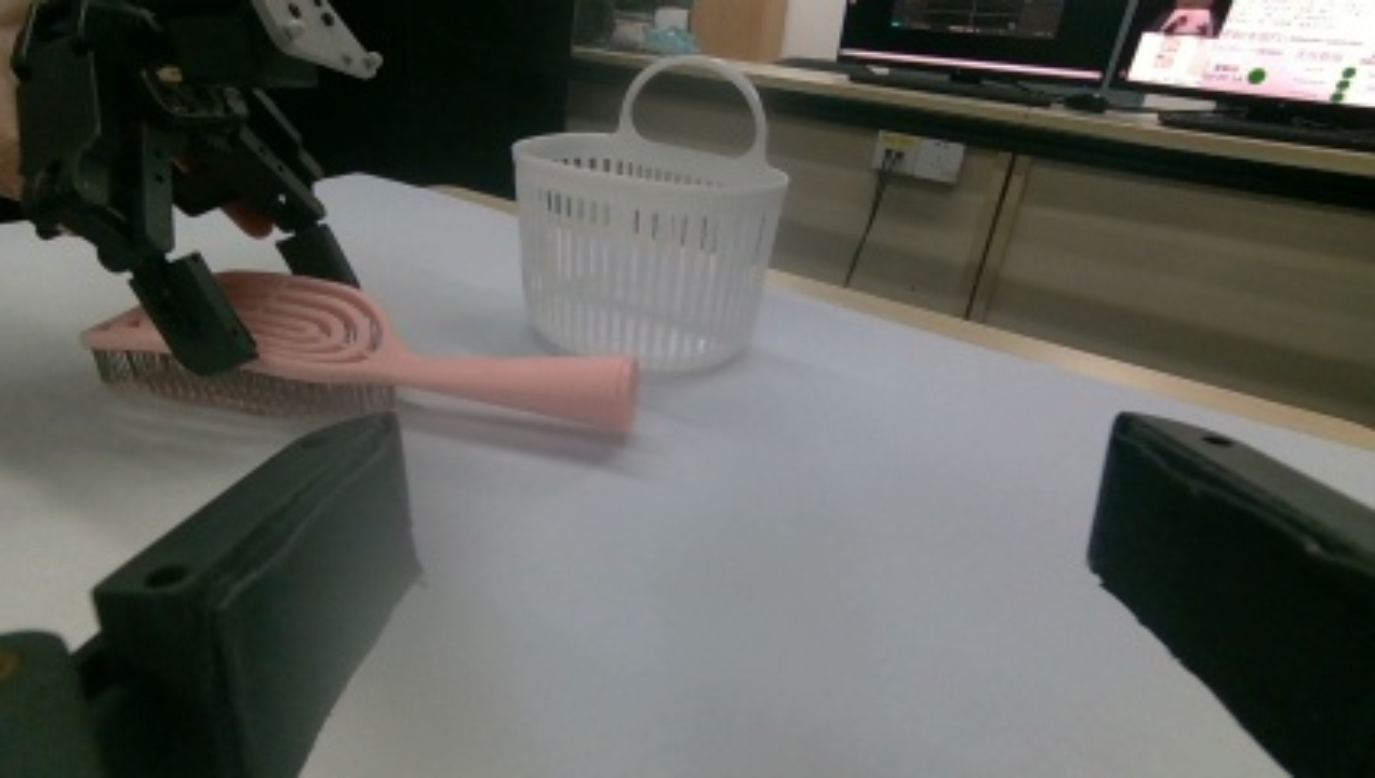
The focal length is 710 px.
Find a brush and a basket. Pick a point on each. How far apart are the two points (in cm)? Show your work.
Brush: at (484, 380), depth: about 27.5 cm
Basket: at (650, 260), depth: about 31.5 cm
Offset in the image plane: about 8.2 cm
Depth offset = 31.5 - 27.5 = 4.0 cm
Total distance = sqrt(offset in the image plane^2 + depth offset^2) = sqrt(8.2^2 + 4.0^2) = 9.1 cm
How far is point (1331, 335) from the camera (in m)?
1.221
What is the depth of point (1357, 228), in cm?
115.0
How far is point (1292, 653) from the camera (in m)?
0.065
